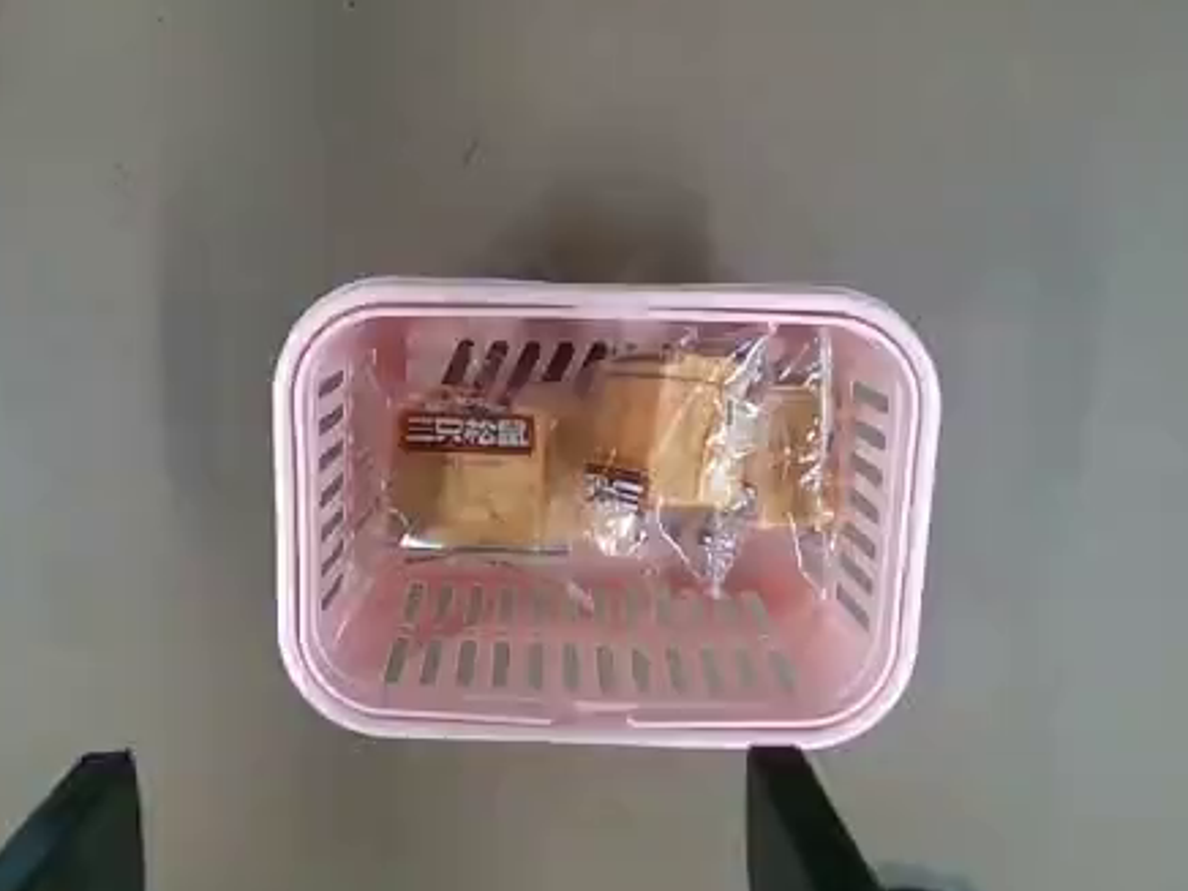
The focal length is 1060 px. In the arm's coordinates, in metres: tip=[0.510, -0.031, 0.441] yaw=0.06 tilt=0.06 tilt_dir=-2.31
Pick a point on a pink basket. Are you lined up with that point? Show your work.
Pink basket: pixel (461, 647)
Where the gripper would land: (529, 362)
Error right in the picture ≈ -0.032 m
Error up in the picture ≈ -0.130 m
Picture right, in the arm's axes = (cos(yaw), sin(yaw)) = (cos(0.06), sin(0.06)) = (0.998, 0.060)
Picture up, in the arm's axes = (-sin(yaw), cos(yaw)) = (-0.060, 0.998)
Move = error right · picture right + error up · picture up = -0.032 · (0.998, 0.060) + (-0.130) · (-0.060, 0.998) = (-0.024, -0.132) m
Goal = tip + move = (0.510, -0.031) + (-0.024, -0.132) = (0.486, -0.163) m
Distance to move = √((-0.024)² + (-0.132)²) = 0.134 m
Lined up (within 0.02 m)? 0.134 ≥ 0.02, so no
